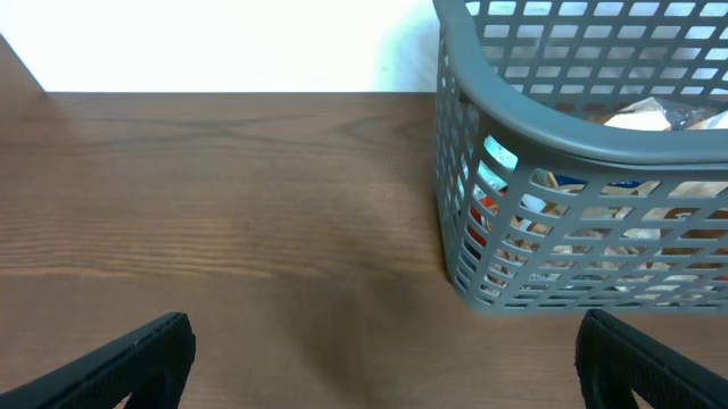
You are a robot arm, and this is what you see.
Tell me the distance between the white wall at (228, 46) and the container at (569, 130). Reply in plain English. -> That's roughly 56.1 cm.
Looking at this photo, what's the depth of the white wall at (228, 46)? Reply in plain English. -> The depth is 57.1 cm.
I want to know how far pixel (238, 182) is from pixel (662, 239). Reply in plain English. -> I get 45.7 cm.
Who's farther from the camera here, the container at (569, 130) or pixel (6, 94)? Reply in plain English. -> It would be pixel (6, 94).
How far from the camera would you say pixel (662, 239) is? Reply in plain English. -> It's roughly 23.4 cm from the lens.
From pixel (40, 244), how far is pixel (6, 94)? Reply in plain English. -> Roughly 30.7 cm.
If I drew a straight line from pixel (146, 206) to pixel (133, 105), how long would it be? Reply in plain English. -> Roughly 23.9 cm.
nearer the camera? pixel (133, 105) or pixel (40, 244)
Reply in plain English. -> Pixel (40, 244) is closer.
